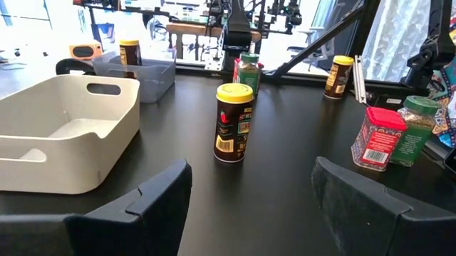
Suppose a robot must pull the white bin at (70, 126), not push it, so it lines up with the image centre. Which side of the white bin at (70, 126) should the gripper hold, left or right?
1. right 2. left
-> 1
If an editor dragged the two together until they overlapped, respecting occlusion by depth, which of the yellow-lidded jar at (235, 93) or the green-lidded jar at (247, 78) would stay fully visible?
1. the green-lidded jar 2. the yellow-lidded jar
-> 2
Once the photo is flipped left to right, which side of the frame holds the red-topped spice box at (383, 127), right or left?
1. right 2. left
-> 2
